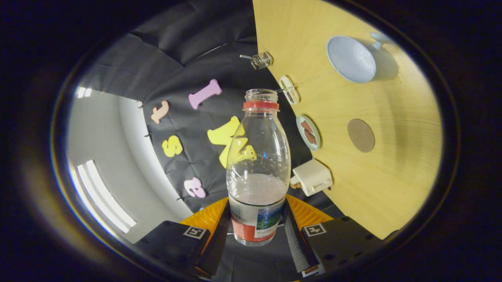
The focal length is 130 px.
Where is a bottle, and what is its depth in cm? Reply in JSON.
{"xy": [259, 161], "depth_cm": 9.3}
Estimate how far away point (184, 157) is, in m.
1.09
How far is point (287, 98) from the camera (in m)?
0.62
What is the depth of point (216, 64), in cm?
80.0
